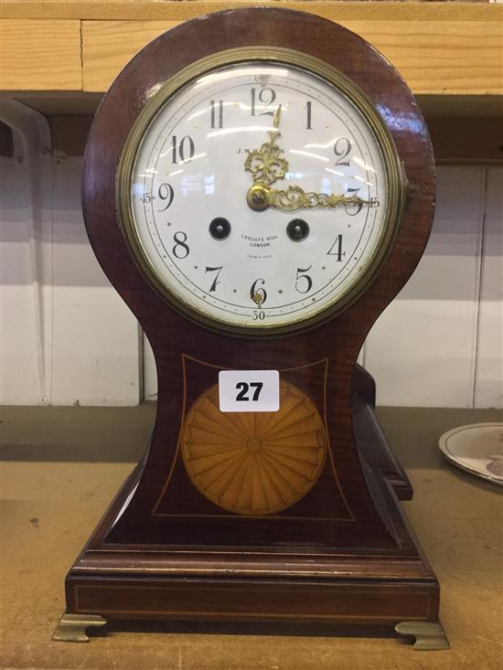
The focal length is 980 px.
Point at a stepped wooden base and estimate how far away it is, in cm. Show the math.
Location: (260, 571)
Opposite edges: (68, 590), (424, 560)
Size in the image = sqrt((424 - 68)^2 + (590 - 560)^2) = 357 px
Physical size ≈ 17.1 cm
Depth = focal length * physical size / size in the image = 980 * 17.1 / 357 = 46.9 cm
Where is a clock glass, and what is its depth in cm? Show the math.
Location: (261, 192)
Opposite edges: (123, 228), (395, 159)
Size in the image = sqrt((395 - 123)^2 + (228 - 159)^2) = 281 px
Physical size ≈ 12.9 cm
Depth = focal length * physical size / size in the image = 980 * 12.9 / 281 = 45.0 cm
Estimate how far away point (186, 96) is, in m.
0.450
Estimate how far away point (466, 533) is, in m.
0.565
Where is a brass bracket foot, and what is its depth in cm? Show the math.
Location: (76, 626)
Opposite edges: (52, 634), (105, 619)
Size in the image = sqrt((105 - 52)^2 + (634 - 619)^2) = 55 px
Physical size ≈ 2.6 cm
Depth = focal length * physical size / size in the image = 980 * 2.6 / 55 = 46.3 cm
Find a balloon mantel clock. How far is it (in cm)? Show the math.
Location: (261, 324)
Opposite edges: (256, 616), (261, 8)
Size in the image = sqrt((261 - 256)^2 + (616 - 8)^2) = 608 px
Physical size ≈ 28.6 cm
Depth = focal length * physical size / size in the image = 980 * 28.6 / 608 = 46.1 cm
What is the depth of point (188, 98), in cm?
45.0
